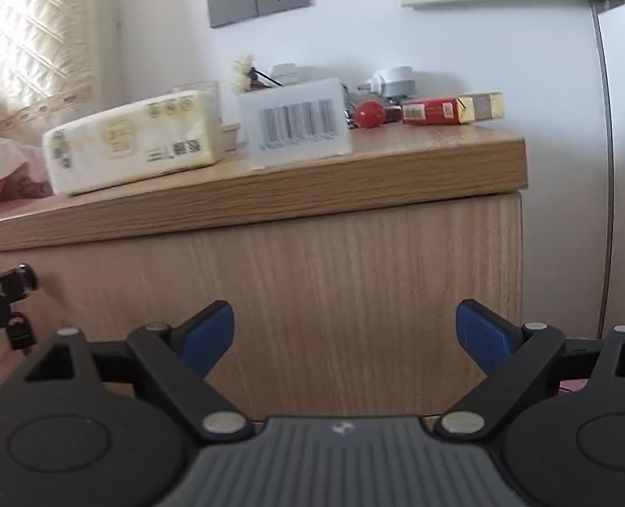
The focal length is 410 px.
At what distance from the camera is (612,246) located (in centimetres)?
56.2

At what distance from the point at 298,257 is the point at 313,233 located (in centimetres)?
1.6

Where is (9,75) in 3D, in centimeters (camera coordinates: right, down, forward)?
(-55.3, -29.3, 52.5)

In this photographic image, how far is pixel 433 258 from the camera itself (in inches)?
7.76

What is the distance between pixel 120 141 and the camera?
255mm

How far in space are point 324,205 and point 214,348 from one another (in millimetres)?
96

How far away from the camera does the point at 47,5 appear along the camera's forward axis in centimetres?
48.0

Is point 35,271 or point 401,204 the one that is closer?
point 401,204

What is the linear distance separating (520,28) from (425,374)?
54.1 cm

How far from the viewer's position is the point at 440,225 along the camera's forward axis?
19.0 centimetres

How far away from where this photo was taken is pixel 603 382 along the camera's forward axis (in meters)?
0.06

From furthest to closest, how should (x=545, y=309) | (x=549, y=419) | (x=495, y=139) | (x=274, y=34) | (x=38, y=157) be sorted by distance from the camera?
(x=545, y=309) → (x=274, y=34) → (x=38, y=157) → (x=495, y=139) → (x=549, y=419)

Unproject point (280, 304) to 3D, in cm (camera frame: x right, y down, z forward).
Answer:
(-1.8, 2.8, 22.3)

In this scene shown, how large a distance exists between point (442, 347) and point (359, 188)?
0.10 meters

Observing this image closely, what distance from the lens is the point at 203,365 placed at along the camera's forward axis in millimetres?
108

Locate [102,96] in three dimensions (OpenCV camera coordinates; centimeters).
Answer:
(-34.5, -24.1, 55.9)

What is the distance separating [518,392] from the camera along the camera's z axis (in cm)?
6.3

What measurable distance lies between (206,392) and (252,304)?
0.16m

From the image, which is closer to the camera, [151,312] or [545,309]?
[151,312]

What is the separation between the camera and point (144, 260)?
229 mm

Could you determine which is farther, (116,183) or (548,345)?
(116,183)

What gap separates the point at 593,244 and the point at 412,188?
0.59 meters

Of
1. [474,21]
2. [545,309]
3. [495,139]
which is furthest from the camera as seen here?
[545,309]
